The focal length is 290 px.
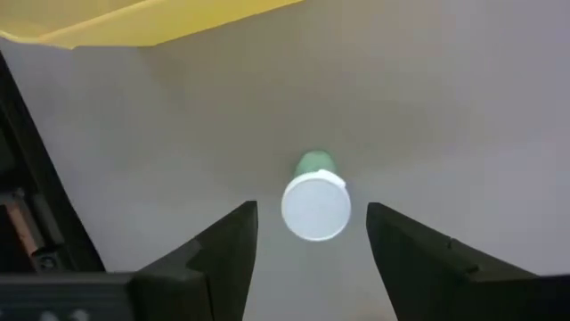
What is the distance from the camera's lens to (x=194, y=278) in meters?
0.054

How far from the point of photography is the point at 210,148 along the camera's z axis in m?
0.172

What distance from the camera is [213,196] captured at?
18.0cm

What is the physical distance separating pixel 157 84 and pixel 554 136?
224 millimetres

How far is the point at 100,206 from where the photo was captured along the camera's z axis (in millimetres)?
187

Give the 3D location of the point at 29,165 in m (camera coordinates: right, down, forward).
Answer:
(-0.151, 0.001, 0.167)

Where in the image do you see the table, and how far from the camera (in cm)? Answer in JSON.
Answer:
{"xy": [463, 116], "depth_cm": 15.8}

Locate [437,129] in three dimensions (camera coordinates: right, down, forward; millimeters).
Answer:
(84, -19, 160)

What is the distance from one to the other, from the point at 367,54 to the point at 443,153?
71 millimetres

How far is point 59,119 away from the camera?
0.174m

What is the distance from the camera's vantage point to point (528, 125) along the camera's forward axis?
156 mm

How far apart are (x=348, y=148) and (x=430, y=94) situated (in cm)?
5.2

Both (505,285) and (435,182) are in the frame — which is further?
(435,182)

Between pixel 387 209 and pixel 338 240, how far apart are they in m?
0.092

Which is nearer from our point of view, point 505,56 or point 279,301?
point 505,56

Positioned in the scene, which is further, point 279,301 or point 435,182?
point 279,301

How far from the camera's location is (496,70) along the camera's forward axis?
15.1 centimetres

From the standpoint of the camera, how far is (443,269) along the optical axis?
0.203 feet
